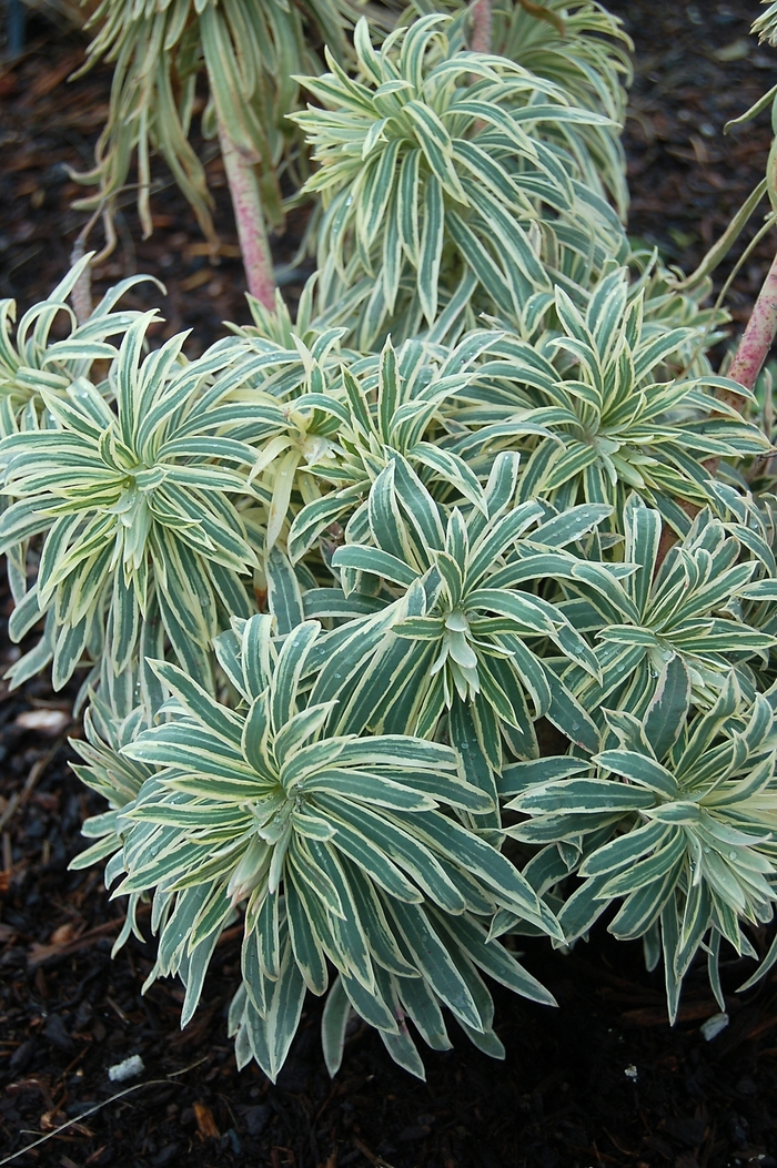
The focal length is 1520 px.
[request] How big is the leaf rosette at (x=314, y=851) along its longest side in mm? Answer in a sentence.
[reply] I make the leaf rosette at (x=314, y=851) about 135 millimetres.
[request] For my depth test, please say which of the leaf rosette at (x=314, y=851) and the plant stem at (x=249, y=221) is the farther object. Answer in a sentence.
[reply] The plant stem is further.
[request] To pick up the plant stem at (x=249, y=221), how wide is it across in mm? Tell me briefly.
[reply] Just about 10 millimetres.
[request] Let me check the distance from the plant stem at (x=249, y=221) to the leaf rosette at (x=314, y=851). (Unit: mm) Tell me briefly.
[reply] Best guess: 288 millimetres.
